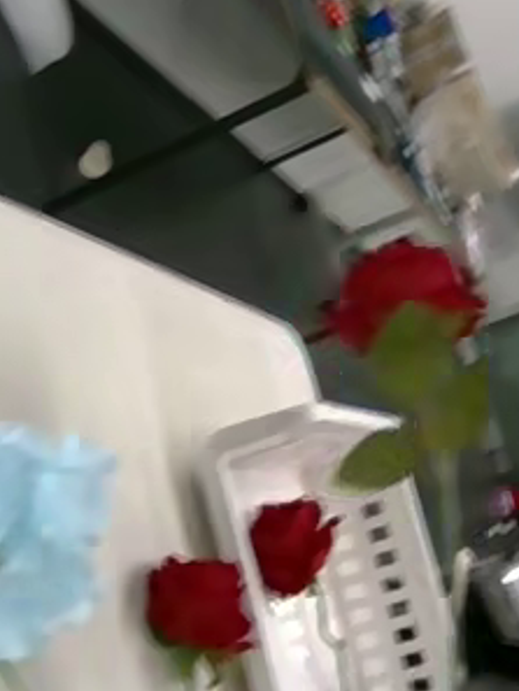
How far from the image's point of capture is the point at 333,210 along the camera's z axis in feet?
13.973

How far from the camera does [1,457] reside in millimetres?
421

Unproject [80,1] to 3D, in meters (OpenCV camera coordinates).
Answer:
(-0.521, -1.001, 2.631)

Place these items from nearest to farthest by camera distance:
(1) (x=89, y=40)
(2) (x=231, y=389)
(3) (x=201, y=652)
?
(3) (x=201, y=652) → (2) (x=231, y=389) → (1) (x=89, y=40)

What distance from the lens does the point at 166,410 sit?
2.513 feet

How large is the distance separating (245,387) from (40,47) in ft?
5.532

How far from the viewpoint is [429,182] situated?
288.2 cm

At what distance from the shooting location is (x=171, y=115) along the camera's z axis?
3.095 m

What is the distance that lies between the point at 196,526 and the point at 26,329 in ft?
0.760

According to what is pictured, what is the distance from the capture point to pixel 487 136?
10.019ft

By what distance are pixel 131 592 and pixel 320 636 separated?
0.311m

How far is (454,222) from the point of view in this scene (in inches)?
123.82

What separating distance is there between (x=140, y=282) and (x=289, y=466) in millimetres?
255

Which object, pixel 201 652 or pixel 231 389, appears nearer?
pixel 201 652

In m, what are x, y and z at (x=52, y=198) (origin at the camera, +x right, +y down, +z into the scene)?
(-0.509, -0.361, 2.211)

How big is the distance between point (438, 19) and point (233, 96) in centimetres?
73.1

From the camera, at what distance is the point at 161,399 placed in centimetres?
76.5

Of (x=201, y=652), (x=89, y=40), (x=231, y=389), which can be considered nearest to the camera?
(x=201, y=652)

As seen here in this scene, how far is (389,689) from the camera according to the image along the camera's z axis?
906 mm

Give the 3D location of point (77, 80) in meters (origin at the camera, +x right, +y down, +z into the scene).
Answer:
(-0.509, -0.744, 2.536)

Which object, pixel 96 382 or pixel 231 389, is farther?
pixel 231 389

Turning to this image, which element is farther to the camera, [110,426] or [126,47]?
[126,47]

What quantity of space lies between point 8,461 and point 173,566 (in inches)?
9.64
